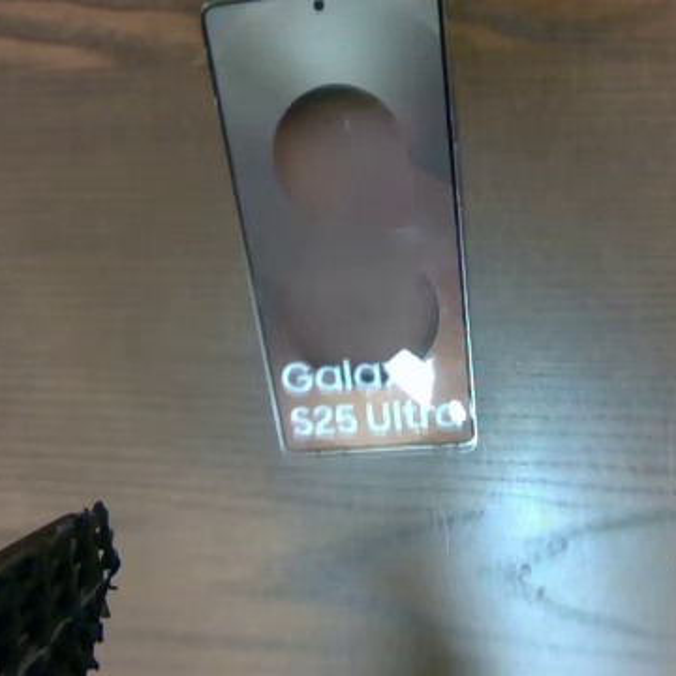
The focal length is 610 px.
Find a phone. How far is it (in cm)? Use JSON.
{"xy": [329, 66], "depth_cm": 19.9}
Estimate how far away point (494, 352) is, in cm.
23.3
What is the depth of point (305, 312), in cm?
22.7
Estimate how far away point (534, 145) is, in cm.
20.8
